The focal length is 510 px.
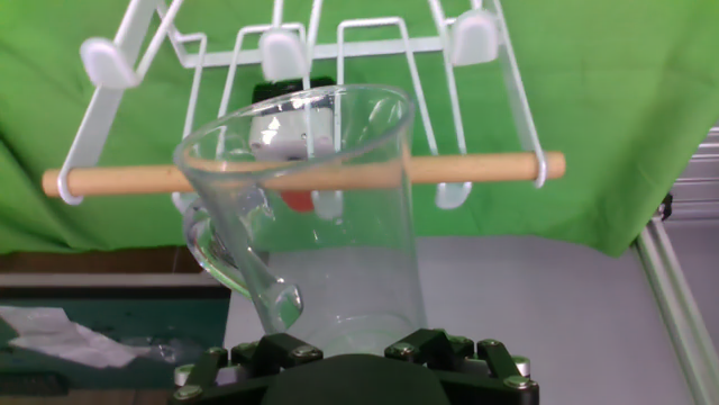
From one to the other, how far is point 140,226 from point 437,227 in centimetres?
33.7

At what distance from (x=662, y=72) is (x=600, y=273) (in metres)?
0.379

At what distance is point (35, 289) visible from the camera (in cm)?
85.1

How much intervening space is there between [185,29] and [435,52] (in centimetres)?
19.1

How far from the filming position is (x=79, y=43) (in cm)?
38.7

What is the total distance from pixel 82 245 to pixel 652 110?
60.2 centimetres

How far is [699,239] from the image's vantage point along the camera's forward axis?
71.6cm

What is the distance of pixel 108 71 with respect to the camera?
8.79 inches

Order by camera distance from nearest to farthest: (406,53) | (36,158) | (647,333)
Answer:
(406,53) < (36,158) < (647,333)

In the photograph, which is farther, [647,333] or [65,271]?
[65,271]

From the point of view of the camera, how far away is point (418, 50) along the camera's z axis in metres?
0.398

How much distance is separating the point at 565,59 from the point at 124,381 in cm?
106.9

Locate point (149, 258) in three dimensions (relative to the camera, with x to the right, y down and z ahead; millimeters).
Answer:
(-375, 106, 896)

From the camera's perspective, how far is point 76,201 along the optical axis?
0.254m

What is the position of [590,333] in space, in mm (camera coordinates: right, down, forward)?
(301, 180, 675)

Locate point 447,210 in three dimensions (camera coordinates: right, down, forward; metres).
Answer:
(0.095, 0.015, 0.569)

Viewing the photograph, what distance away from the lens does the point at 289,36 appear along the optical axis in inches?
8.41

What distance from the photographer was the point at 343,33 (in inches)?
15.31

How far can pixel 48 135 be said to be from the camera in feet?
1.505

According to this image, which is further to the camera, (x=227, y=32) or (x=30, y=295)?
(x=30, y=295)

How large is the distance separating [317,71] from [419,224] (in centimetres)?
23.9

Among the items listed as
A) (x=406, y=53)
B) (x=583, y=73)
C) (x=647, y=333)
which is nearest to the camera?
(x=406, y=53)

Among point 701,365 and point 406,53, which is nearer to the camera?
point 406,53
